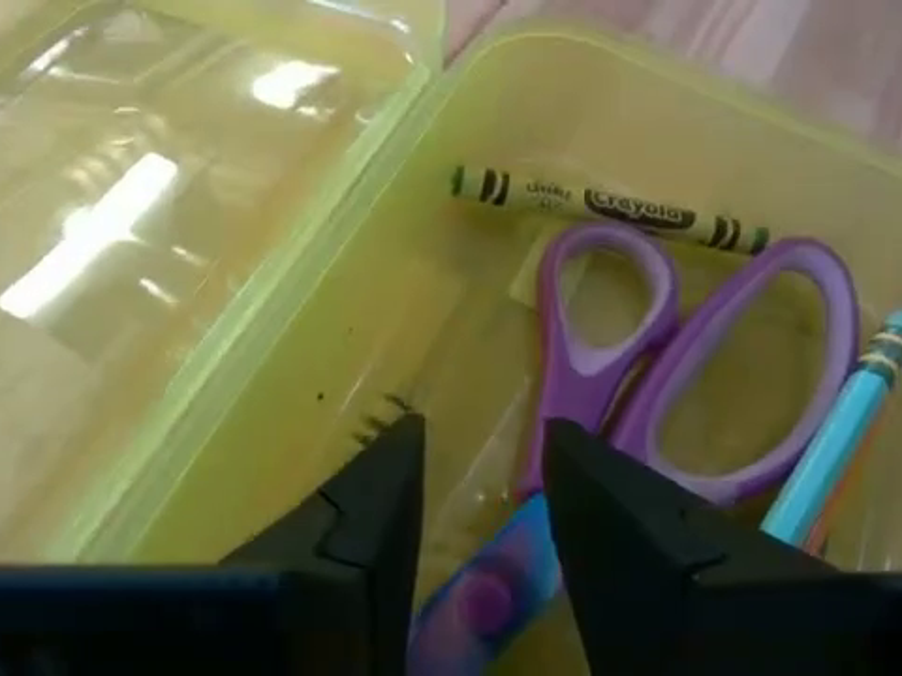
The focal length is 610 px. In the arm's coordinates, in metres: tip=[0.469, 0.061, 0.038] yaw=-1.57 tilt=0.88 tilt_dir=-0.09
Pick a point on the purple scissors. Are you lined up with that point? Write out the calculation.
Purple scissors: at (495, 594)
Where the gripper would land, going straight down: (473, 489)
Error right in the picture ≈ 0.003 m
Error up in the picture ≈ -0.022 m
Picture right, in the arm's axes = (cos(yaw), sin(yaw)) = (cos(-1.57), sin(-1.57)) = (0.001, -1.000)
Picture up, in the arm's axes = (-sin(yaw), cos(yaw)) = (1.000, 0.001)
Move = error right × picture right + error up × picture up = 0.003 × (0.001, -1.000) + (-0.022) × (1.000, 0.001) = (-0.022, -0.003) m
Goal = tip + move = (0.469, 0.061) + (-0.022, -0.003) = (0.447, 0.058) m
Distance to move = √((-0.022)² + (-0.003)²) = 0.022 m
Lined up (within 0.02 m)? 0.022 ≥ 0.02, so no
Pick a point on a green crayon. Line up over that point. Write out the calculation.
Green crayon: at (482, 184)
Where the gripper would land, going straight down: (473, 489)
Error right in the picture ≈ 0.002 m
Error up in the picture ≈ 0.073 m
Picture right, in the arm's axes = (cos(yaw), sin(yaw)) = (cos(-1.57), sin(-1.57)) = (0.001, -1.000)
Picture up, in the arm's axes = (-sin(yaw), cos(yaw)) = (1.000, 0.001)
Move = error right × picture right + error up × picture up = 0.002 × (0.001, -1.000) + 0.073 × (1.000, 0.001) = (0.073, -0.002) m
Goal = tip + move = (0.469, 0.061) + (0.073, -0.002) = (0.542, 0.059) m
Distance to move = √(0.073² + (-0.002)²) = 0.073 m
Lined up to begin with (within 0.02 m)? 0.073 ≥ 0.02, so no
